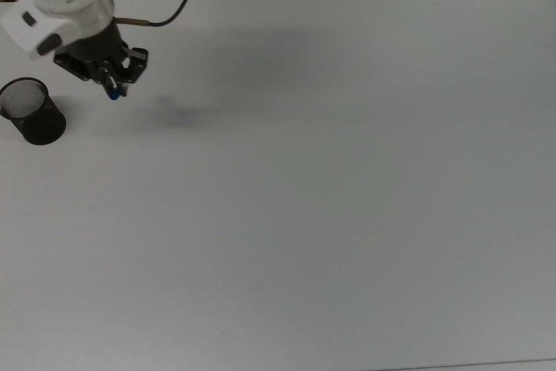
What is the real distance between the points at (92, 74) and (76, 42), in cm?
10.5
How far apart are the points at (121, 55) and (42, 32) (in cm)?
12.8
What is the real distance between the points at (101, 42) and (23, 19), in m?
0.091
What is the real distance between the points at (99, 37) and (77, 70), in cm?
12.0
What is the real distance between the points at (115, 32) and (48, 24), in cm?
9.9
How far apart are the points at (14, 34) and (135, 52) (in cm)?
16.4
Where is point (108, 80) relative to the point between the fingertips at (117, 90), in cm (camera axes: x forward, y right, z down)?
-1.9, -0.8, -1.3
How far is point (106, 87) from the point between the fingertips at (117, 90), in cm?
2.7
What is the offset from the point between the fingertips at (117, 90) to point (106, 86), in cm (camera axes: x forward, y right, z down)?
-2.5, -0.8, -0.1
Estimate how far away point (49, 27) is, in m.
0.553
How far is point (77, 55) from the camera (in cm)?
63.3
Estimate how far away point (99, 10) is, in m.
0.571
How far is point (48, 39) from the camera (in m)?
0.561
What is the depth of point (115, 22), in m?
0.636
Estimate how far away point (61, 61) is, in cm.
68.6
